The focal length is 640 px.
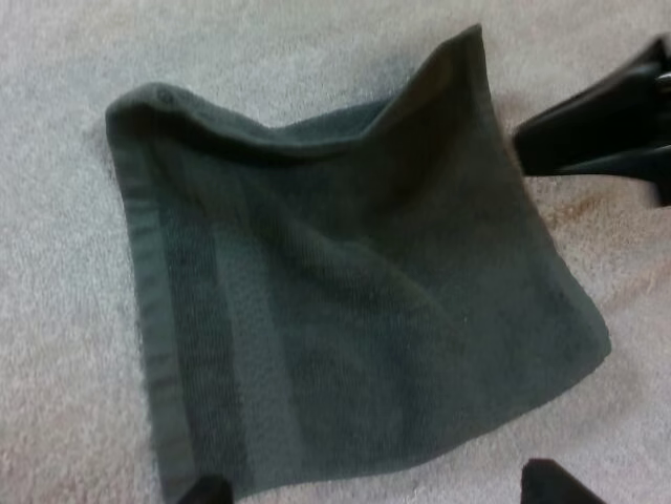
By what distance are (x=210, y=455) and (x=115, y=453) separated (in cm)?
4.6

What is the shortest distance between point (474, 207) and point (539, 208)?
50 mm

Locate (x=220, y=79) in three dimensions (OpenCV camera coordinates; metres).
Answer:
(-0.080, -0.111, 0.387)

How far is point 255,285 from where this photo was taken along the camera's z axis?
0.36 m

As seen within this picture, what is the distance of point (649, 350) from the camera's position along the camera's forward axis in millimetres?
432

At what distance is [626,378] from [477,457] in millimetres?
122

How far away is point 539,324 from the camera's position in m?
0.41

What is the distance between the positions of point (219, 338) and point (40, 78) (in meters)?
0.17

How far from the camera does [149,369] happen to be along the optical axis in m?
0.33

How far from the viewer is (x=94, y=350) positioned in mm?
327

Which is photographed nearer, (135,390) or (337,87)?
(135,390)

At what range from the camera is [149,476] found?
1.051ft

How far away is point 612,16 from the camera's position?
0.51 m

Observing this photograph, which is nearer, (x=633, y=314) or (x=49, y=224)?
(x=49, y=224)

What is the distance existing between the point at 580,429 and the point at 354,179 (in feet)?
0.69

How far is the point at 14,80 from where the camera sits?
34.9cm

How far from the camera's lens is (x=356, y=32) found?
42.7 centimetres

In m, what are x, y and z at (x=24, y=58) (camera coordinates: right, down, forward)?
(-0.181, -0.112, 0.353)

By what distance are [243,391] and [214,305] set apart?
50 millimetres

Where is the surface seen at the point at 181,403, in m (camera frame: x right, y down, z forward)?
(-0.089, 0.073, 0.334)
